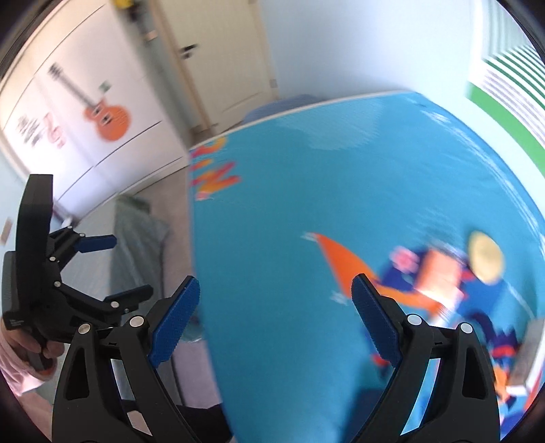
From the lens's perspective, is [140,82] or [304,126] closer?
[304,126]

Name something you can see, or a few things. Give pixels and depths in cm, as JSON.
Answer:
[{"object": "blue desk", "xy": [306, 191], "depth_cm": 30.3}]

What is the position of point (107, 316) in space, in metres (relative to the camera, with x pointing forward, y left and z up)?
(0.112, 0.132, -0.074)

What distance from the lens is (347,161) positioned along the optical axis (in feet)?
1.057

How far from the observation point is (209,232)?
0.298 m

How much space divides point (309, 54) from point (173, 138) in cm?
121.2

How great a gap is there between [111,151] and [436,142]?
2.036 m

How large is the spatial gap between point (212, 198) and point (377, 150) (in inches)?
11.78

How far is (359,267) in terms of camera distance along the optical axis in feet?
0.742

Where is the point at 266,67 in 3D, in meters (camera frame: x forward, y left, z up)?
(1.669, 0.092, 1.539)

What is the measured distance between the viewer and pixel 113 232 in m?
0.826

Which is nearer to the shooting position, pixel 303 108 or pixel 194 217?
pixel 194 217

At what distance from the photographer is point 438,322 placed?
16.3 cm

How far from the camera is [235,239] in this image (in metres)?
0.282

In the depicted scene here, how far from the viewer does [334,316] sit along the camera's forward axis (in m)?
0.203

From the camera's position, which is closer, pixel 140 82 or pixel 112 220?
pixel 112 220

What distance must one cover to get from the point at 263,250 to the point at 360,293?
17.8 cm

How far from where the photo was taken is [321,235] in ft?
0.852
